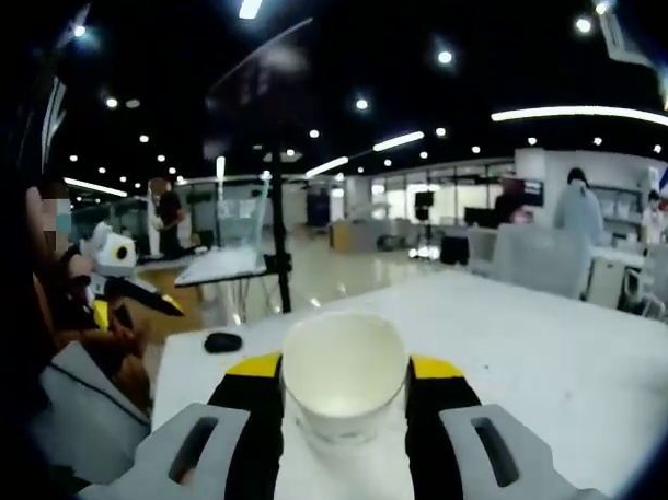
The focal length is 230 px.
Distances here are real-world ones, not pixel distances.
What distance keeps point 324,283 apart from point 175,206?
234.1 centimetres

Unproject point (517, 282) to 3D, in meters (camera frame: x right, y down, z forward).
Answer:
(0.788, 0.139, 0.767)

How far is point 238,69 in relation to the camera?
58.2cm

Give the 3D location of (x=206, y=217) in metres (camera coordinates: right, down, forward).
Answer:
(-3.428, -0.890, 5.543)

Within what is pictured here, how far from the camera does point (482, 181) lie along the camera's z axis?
4856 millimetres

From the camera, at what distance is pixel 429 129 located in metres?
3.921

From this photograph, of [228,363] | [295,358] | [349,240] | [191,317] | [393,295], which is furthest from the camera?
[349,240]

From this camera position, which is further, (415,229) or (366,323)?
(415,229)

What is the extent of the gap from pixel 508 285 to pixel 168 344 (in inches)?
48.39

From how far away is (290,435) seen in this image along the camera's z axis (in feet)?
0.800

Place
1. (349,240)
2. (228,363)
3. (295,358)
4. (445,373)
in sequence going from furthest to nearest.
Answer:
(349,240)
(228,363)
(295,358)
(445,373)

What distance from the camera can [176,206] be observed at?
2135 millimetres

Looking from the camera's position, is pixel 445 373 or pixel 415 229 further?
pixel 415 229

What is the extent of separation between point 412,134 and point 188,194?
563.9 centimetres

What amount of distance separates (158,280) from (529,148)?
6.178 meters

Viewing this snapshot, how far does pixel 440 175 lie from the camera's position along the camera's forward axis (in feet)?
18.460

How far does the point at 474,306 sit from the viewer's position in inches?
24.82

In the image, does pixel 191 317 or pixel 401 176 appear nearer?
pixel 191 317

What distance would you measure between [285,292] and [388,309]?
1.179 feet

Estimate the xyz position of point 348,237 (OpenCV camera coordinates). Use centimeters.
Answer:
(35.1, -28.6, 551.7)

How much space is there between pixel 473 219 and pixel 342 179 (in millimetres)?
3344

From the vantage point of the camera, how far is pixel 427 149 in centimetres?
528.0

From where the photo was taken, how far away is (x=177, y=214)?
214.9cm
